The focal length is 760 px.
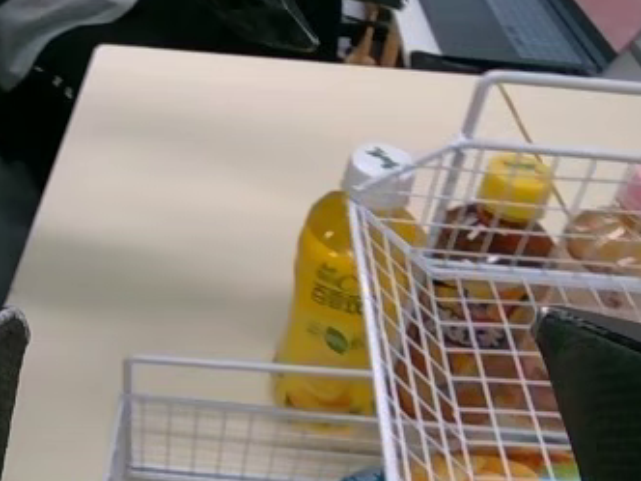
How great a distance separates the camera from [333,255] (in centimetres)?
33.8

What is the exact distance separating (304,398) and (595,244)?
0.512 ft

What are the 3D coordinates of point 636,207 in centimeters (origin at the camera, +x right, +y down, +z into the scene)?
(13.9, -1.4, 35.2)

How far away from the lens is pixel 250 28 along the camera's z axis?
35.5cm

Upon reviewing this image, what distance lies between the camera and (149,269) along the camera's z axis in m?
0.47

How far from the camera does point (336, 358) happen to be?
36.3 cm

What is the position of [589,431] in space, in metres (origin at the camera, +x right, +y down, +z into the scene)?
(0.032, 0.023, 0.094)

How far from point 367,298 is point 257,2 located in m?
0.18

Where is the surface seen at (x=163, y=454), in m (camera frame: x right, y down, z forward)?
(-0.078, 0.107, 0.368)

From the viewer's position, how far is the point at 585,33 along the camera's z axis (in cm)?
112.9

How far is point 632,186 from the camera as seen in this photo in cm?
35.6

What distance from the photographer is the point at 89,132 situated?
0.60m

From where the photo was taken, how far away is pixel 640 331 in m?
0.09

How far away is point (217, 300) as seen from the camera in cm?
46.1

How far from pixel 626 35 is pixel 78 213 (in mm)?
833

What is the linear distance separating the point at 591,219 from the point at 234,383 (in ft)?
0.65

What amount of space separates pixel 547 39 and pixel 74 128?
77.3 centimetres
